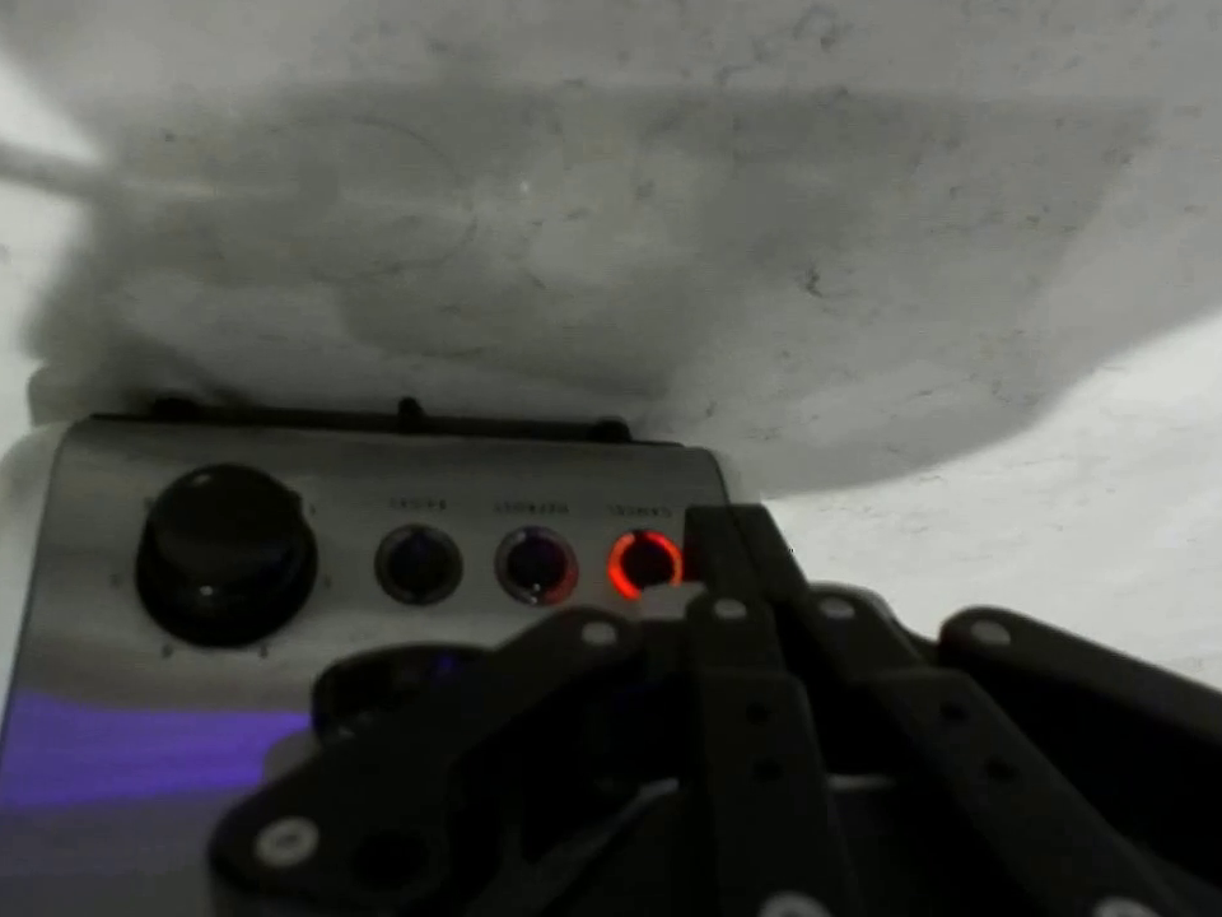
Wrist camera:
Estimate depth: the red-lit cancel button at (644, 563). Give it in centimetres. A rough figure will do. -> 19 centimetres
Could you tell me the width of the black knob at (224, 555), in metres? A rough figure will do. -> 0.03 metres
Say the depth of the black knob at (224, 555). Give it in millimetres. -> 155 millimetres
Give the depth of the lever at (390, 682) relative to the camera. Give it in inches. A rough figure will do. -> 6 inches
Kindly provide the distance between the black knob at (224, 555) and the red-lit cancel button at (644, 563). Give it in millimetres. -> 82 millimetres
